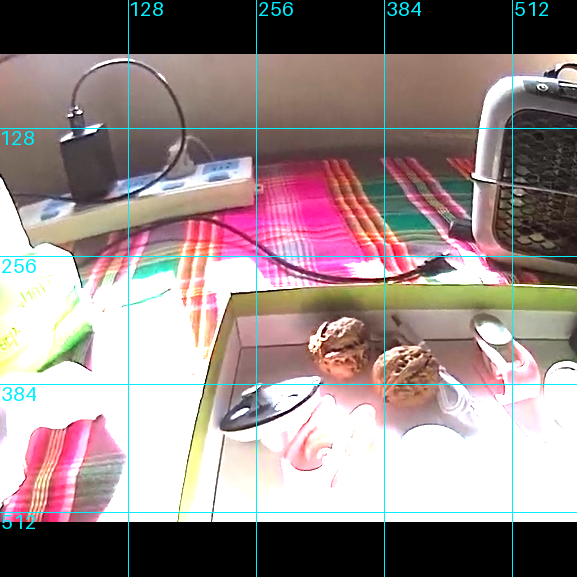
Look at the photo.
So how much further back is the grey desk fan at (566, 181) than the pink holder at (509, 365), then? 6.9 centimeters
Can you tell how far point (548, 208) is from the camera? 28.3 centimeters
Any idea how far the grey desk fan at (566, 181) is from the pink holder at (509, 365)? 14.4 centimeters
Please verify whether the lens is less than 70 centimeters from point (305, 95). Yes
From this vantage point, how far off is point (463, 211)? 41.1 centimeters
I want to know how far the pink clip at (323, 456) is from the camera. 17.7 centimeters
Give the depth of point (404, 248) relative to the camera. 34.5 centimeters
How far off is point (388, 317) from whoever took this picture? 24.7 centimeters
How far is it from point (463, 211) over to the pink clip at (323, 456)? 29.9 centimeters
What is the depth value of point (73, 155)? 42.3 centimeters
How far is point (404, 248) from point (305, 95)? 30.4 centimeters
